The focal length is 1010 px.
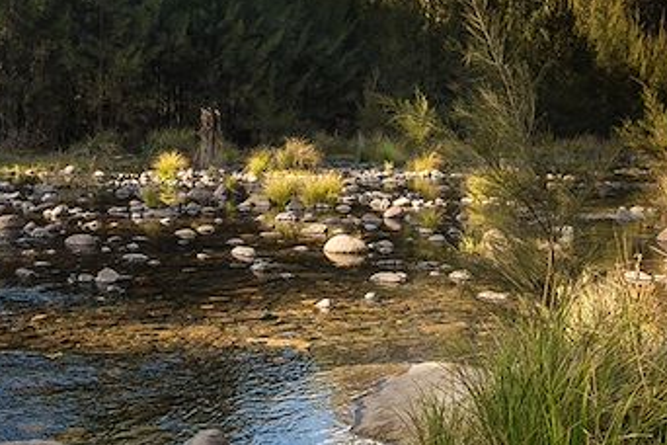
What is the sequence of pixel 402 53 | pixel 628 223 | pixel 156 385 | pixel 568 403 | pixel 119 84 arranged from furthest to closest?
pixel 402 53 → pixel 119 84 → pixel 628 223 → pixel 156 385 → pixel 568 403

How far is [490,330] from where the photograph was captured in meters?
5.25

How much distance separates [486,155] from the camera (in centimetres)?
522

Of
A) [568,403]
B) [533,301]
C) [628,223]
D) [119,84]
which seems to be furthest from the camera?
[119,84]

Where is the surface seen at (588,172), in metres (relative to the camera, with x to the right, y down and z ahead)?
(1.35, -0.27, 5.33)

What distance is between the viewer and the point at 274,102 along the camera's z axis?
27941 mm

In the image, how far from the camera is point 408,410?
17.2 ft

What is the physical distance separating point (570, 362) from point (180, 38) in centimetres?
2365

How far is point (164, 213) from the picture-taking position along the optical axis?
15.7m

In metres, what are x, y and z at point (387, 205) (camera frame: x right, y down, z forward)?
(0.89, -0.29, 16.73)

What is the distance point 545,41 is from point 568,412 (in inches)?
1011

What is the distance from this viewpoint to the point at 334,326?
820cm

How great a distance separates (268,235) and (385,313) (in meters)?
5.01

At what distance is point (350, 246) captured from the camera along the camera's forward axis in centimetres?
1178

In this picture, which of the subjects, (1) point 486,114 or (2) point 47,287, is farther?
(2) point 47,287

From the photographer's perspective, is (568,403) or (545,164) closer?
(568,403)

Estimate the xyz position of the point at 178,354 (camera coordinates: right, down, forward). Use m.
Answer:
(-1.11, 0.94, 7.35)

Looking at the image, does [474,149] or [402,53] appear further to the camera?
[402,53]

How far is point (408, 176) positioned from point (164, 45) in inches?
339

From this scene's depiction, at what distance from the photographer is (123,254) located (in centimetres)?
1172

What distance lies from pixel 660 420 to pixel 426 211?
11.9 metres

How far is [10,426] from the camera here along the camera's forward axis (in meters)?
5.74

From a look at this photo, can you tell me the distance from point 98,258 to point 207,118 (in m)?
12.1
